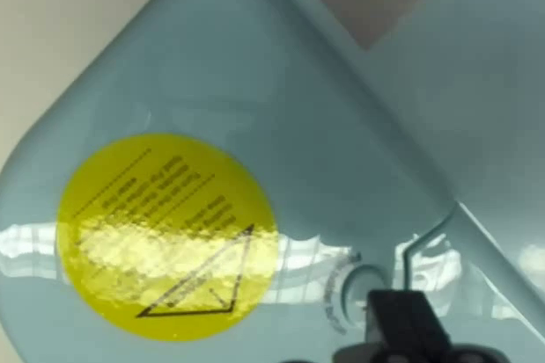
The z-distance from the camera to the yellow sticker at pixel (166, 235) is 7 inches.
